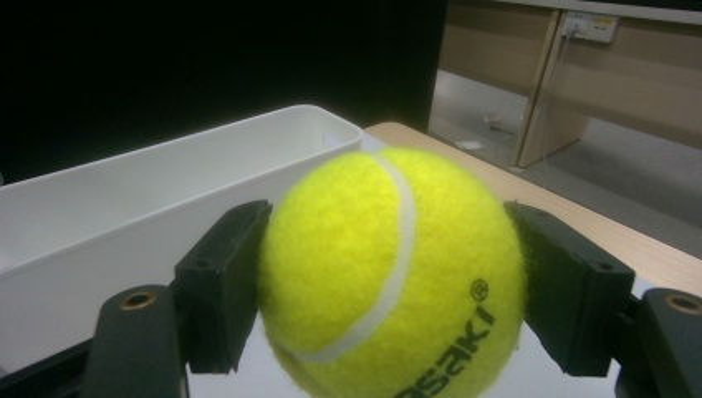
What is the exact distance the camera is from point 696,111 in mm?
1192

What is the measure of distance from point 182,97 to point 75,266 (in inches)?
38.45

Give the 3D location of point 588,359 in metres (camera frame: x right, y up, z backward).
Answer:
(0.045, -0.030, -0.067)

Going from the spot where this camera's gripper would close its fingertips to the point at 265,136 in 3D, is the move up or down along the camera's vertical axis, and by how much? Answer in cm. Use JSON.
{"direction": "up", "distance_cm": 6.5}

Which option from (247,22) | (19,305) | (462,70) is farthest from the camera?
(462,70)

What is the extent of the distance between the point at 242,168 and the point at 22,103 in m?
0.869

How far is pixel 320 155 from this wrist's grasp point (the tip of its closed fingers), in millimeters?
169

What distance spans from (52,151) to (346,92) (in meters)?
0.948

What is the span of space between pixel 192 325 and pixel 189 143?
26.8 cm

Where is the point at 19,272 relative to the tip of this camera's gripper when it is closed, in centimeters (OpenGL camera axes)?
(-17.8, -3.1, -7.1)

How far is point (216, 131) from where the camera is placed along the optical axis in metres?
0.309

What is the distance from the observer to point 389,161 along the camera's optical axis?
7.3 centimetres

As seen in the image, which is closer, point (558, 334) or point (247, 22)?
point (558, 334)

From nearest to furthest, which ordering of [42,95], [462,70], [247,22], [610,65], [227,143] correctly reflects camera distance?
[227,143] → [42,95] → [247,22] → [610,65] → [462,70]

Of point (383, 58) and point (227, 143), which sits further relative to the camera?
point (383, 58)

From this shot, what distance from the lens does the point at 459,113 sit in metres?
2.293

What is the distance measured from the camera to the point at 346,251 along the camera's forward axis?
0.061 meters

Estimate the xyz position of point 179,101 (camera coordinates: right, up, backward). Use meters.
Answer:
(-0.501, 0.283, -1.053)

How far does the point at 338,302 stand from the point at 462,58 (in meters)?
1.944

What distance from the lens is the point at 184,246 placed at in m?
0.238

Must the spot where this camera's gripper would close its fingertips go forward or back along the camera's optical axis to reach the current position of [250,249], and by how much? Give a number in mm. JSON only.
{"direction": "back", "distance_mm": 40}

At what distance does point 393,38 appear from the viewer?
1319 millimetres

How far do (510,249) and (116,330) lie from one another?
2.70 inches

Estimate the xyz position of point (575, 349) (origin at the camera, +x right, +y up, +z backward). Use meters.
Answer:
(0.042, -0.028, -0.066)

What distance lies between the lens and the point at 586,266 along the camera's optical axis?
63 mm

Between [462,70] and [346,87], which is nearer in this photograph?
[346,87]

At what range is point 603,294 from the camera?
0.204ft
